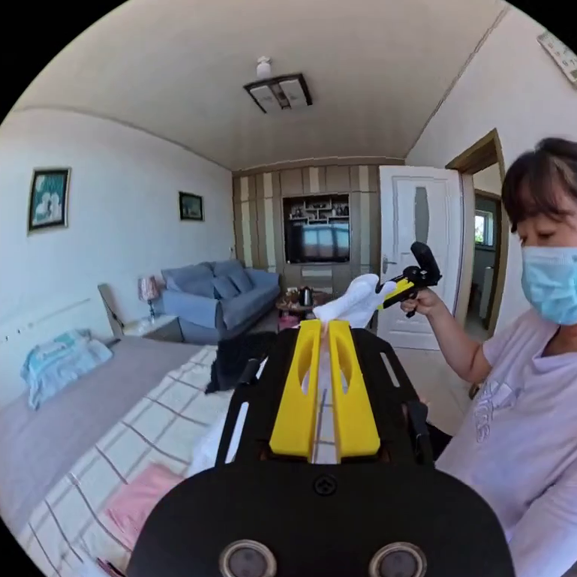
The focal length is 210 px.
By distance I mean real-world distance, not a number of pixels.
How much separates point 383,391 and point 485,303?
4503 millimetres

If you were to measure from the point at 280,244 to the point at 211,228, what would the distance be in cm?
135.0

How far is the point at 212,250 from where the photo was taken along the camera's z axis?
3.633 metres

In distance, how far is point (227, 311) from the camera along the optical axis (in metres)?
2.518

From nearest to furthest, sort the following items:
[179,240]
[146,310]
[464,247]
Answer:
1. [464,247]
2. [146,310]
3. [179,240]

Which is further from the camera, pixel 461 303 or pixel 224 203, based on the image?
pixel 224 203

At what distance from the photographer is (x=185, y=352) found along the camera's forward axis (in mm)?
1259

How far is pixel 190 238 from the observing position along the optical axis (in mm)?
3101

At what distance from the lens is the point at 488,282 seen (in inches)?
106.80

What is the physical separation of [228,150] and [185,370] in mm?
3539

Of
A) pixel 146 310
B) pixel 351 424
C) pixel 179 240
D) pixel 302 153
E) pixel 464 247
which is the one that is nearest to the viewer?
pixel 351 424

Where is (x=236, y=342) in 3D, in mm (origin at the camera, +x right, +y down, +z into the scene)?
(-268, 267, 1039)

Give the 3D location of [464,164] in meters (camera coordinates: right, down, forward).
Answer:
(1.717, -1.388, 1.506)

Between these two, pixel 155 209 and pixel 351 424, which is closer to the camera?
pixel 351 424

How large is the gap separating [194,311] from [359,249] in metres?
3.012

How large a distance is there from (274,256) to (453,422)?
12.823ft

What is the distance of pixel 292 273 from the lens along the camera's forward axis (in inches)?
165.49

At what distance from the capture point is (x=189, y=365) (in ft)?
3.559

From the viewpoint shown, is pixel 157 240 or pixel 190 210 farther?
pixel 190 210

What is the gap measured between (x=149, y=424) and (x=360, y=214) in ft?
13.350

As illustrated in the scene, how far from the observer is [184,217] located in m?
2.958

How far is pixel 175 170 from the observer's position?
266.6 cm

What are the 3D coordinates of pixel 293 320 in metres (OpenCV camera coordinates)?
(0.061, 0.377, 2.531)
